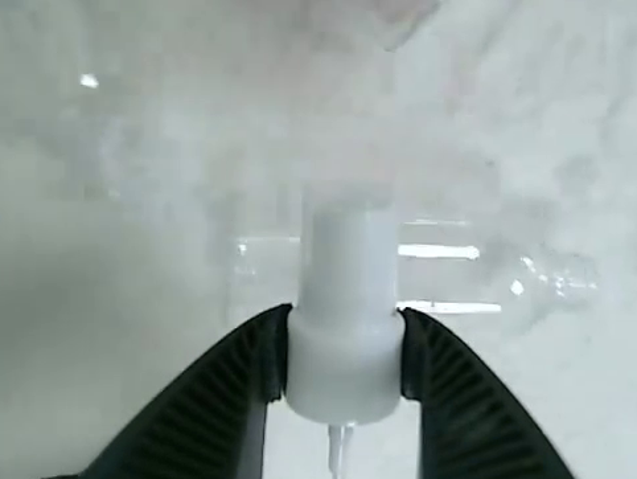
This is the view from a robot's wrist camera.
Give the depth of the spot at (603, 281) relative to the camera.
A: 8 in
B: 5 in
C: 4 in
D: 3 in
A

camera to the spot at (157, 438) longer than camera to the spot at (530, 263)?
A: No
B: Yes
A

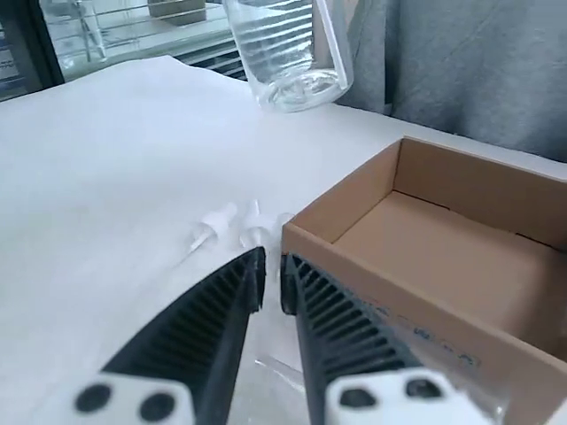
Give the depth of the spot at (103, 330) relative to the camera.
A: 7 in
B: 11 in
B

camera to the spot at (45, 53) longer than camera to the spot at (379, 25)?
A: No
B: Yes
B

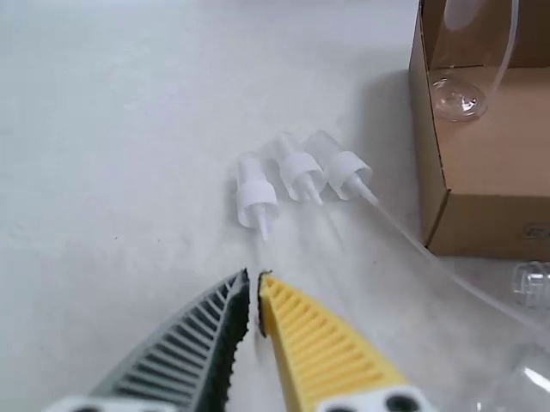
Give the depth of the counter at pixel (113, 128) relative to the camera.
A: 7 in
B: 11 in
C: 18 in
B

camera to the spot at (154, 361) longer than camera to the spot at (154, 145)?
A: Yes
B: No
B

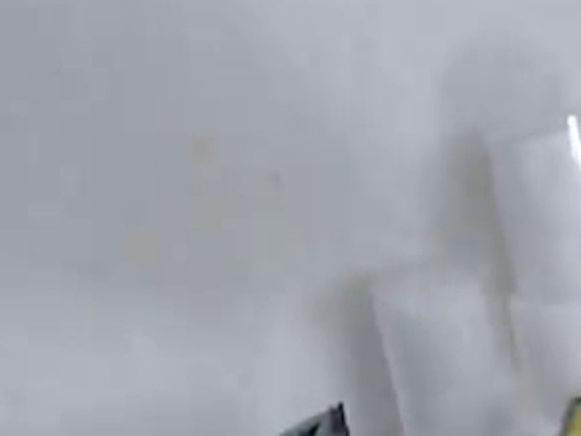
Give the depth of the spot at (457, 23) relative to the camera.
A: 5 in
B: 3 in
A

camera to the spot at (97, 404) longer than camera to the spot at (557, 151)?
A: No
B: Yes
B

